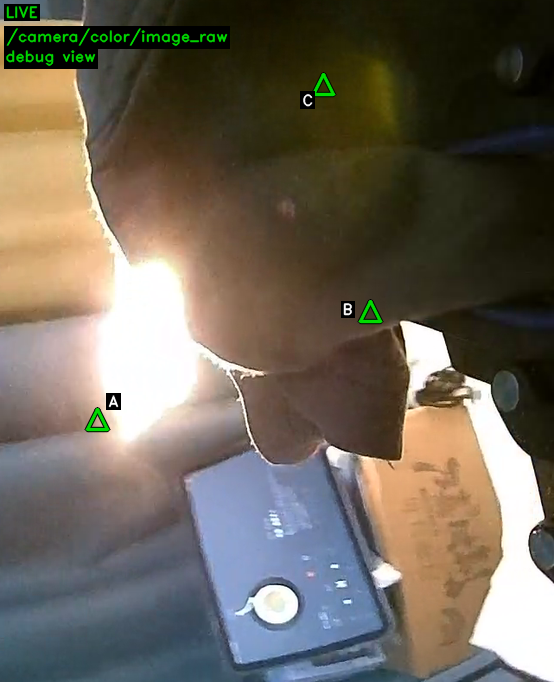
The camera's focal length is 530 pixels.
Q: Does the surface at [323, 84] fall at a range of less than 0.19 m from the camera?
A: Yes
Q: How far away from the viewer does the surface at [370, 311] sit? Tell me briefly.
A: Roughly 0.096 m.
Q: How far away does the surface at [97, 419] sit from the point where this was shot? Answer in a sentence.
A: It's 0.517 m away.
